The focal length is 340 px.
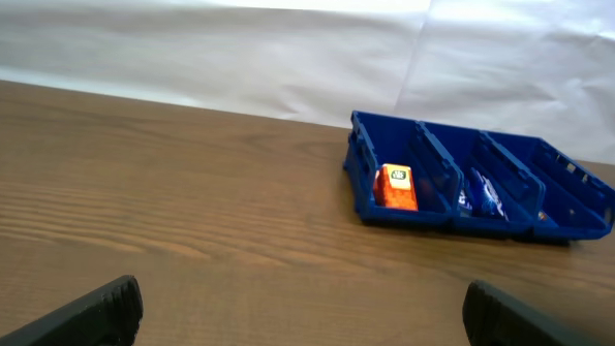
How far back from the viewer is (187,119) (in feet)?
1.822

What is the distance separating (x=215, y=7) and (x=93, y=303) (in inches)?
21.04

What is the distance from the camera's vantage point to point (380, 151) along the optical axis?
0.499 m

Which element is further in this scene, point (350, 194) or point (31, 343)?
point (350, 194)

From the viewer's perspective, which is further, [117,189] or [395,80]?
[395,80]

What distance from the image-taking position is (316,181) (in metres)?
0.461

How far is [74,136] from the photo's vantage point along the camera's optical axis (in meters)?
0.450

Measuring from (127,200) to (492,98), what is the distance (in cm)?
59.9

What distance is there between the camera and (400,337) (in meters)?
0.277

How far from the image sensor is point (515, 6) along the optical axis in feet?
1.715

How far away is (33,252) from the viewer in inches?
11.14

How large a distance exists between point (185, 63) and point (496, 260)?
21.12 inches

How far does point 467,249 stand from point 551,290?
0.086m

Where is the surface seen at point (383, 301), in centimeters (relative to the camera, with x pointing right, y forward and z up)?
(7.0, 30.7, -11.7)

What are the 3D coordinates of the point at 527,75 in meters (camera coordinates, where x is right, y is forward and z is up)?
(0.375, 0.583, 0.166)

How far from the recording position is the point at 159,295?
0.889 feet
